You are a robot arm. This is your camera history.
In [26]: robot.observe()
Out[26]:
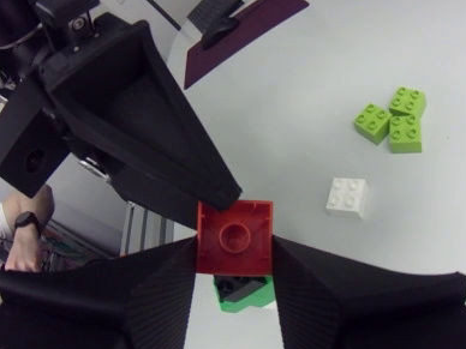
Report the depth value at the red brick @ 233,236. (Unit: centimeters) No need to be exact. 12 centimetres
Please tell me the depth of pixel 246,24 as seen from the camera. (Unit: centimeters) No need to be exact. 61 centimetres
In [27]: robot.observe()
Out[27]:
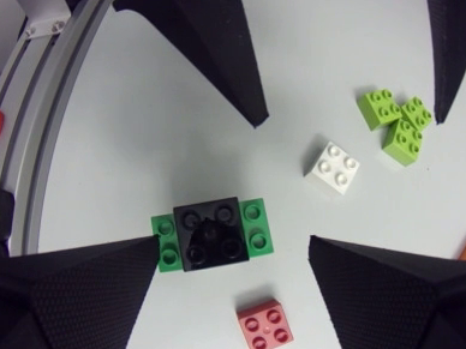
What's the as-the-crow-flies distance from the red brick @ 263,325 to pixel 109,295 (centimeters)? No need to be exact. 13 centimetres
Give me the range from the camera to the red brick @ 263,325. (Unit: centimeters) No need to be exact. 17 centimetres
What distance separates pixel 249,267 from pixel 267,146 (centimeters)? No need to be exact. 10 centimetres
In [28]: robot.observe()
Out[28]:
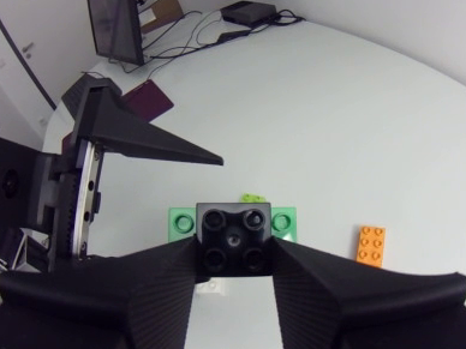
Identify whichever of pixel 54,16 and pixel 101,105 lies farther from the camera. pixel 54,16
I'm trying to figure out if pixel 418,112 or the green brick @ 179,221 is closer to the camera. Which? the green brick @ 179,221
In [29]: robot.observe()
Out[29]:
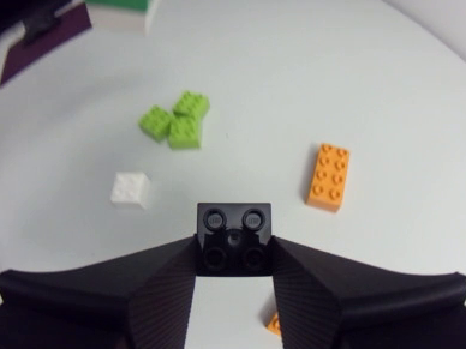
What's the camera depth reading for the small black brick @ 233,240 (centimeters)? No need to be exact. 11 centimetres
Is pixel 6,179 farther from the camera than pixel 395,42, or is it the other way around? pixel 395,42
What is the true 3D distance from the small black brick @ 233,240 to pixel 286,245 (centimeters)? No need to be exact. 3 centimetres
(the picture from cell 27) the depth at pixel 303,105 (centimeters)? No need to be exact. 23 centimetres
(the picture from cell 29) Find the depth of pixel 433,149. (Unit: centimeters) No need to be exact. 27 centimetres
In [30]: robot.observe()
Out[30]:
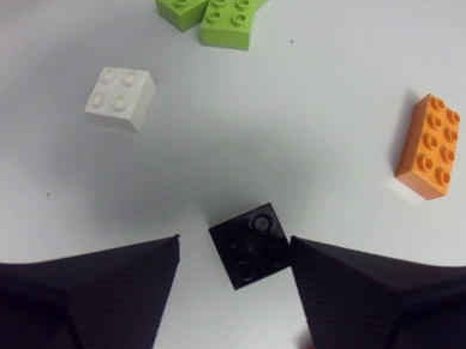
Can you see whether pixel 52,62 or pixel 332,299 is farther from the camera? pixel 52,62
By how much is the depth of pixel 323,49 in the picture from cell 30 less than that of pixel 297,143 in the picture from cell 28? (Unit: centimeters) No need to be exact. 28 centimetres
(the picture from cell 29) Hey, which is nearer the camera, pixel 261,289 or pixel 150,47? pixel 261,289
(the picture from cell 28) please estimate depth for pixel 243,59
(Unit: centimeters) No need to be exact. 70 centimetres
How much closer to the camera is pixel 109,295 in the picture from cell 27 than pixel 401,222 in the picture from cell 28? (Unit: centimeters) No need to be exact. 23 centimetres
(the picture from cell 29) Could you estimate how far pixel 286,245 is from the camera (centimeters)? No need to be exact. 9 centimetres
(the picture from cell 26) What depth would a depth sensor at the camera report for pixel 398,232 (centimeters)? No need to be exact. 20 centimetres
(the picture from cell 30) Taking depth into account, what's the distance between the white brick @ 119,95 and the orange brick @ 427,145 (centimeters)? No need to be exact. 18 centimetres
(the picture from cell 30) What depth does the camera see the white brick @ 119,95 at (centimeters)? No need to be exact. 14 centimetres
